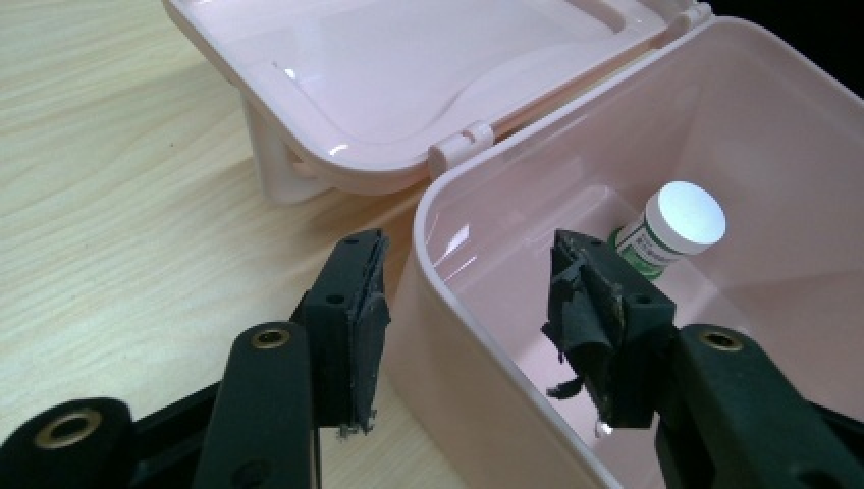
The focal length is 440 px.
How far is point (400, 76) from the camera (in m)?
0.190
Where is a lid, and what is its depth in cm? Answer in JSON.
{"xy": [369, 76], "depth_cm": 18.6}
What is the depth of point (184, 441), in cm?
6.4
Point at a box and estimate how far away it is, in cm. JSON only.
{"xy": [693, 102], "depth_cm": 23.9}
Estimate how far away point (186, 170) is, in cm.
25.0
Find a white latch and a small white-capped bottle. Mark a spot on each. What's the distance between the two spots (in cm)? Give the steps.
White latch: pixel (451, 151), depth ≈ 12.3 cm
Small white-capped bottle: pixel (679, 227), depth ≈ 23.3 cm
Difference in the image plane ≈ 12.7 cm
Depth difference = 23.3 − 12.3 = 11.0 cm
Total distance = √(difference in the image plane² + depth difference²) = √(12.7² + 11.0²) = 16.8 cm
